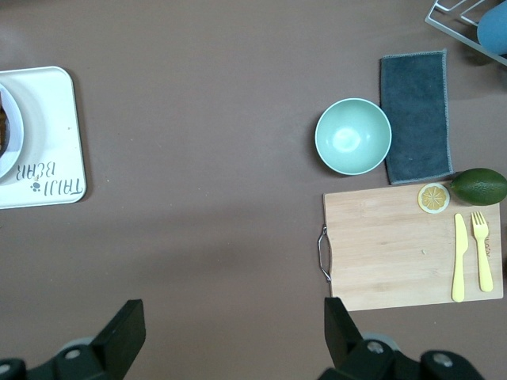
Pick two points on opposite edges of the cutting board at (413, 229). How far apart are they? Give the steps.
Physical span: about 23.6 cm
Endpoints: (409, 185), (420, 304)
Span in the image = sqrt((420 - 409)^2 + (304 - 185)^2) = 120 px
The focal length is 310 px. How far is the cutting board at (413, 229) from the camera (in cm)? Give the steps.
Depth = focal length * physical span / span in the image = 310 * 23.6 / 120 = 61.0 cm
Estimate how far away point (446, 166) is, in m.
0.583
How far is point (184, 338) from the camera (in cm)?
62.4
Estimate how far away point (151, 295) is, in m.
0.619
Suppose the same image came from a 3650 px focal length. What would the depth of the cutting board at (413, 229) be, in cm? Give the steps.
Depth = focal length * physical span / span in the image = 3650 * 23.6 / 120 = 717.8 cm
